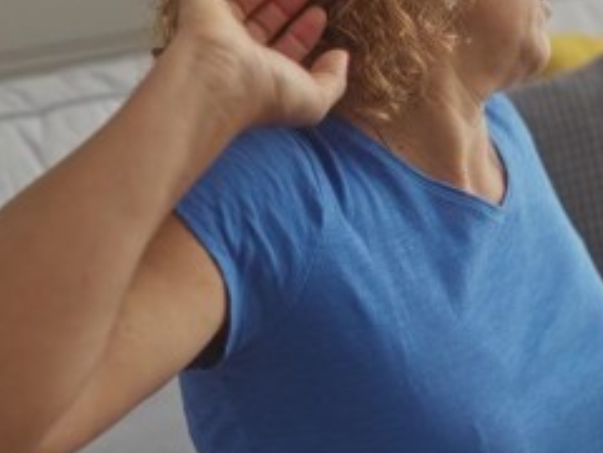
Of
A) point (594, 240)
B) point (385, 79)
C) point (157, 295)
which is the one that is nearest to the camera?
point (157, 295)

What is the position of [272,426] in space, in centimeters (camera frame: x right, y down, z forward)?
(-2, 12, 102)

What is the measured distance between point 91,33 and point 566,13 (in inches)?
49.9

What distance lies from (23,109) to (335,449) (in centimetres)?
69

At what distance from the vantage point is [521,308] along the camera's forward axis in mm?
1122

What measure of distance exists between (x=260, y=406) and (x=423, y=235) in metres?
0.16

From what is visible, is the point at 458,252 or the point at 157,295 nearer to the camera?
the point at 157,295

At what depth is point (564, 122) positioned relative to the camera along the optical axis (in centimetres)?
179

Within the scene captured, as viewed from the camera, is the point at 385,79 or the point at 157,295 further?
the point at 385,79

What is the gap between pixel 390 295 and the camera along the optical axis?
1011mm

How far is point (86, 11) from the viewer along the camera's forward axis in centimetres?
313

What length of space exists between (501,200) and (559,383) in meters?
0.14

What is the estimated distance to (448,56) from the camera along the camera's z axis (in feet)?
3.63

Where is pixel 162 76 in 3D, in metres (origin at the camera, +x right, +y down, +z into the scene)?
(-0.07, -0.08, 0.87)

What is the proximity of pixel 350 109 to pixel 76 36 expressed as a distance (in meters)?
2.14

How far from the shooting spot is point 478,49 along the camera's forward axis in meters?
1.12

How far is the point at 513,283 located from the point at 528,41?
0.55ft

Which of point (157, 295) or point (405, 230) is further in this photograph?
point (405, 230)

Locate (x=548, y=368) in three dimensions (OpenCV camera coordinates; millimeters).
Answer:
(172, 99, 1127)

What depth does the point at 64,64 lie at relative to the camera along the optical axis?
314 cm

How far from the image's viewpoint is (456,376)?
104 centimetres

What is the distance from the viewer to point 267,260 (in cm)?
94

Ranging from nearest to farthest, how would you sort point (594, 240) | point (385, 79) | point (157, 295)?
point (157, 295) → point (385, 79) → point (594, 240)
